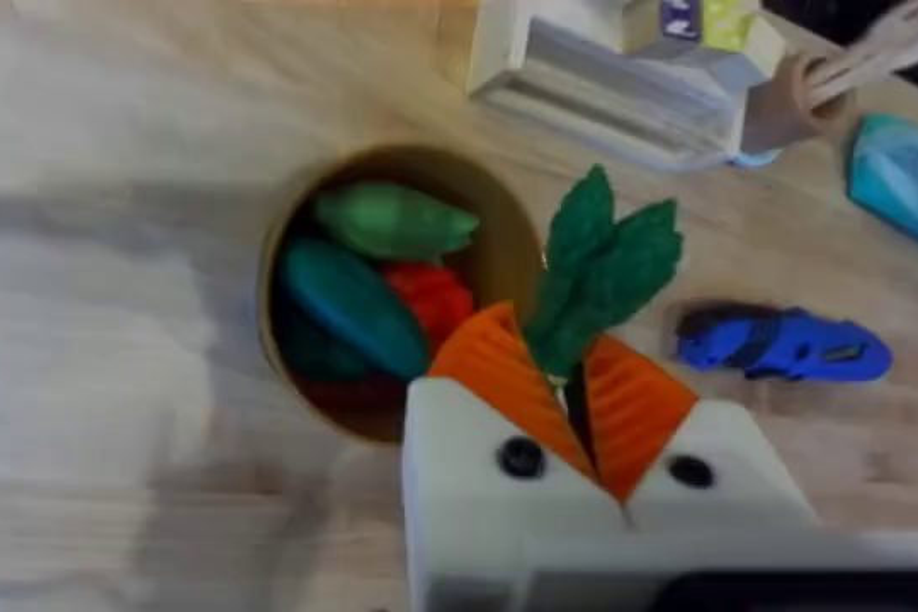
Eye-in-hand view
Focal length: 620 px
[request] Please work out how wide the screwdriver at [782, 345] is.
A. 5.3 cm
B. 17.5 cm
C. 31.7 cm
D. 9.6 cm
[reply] A
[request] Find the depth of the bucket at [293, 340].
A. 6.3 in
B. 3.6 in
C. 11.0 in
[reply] C
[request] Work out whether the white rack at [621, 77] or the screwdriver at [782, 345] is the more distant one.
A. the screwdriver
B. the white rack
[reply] A
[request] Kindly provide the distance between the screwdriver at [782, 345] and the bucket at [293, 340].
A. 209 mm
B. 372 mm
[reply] B
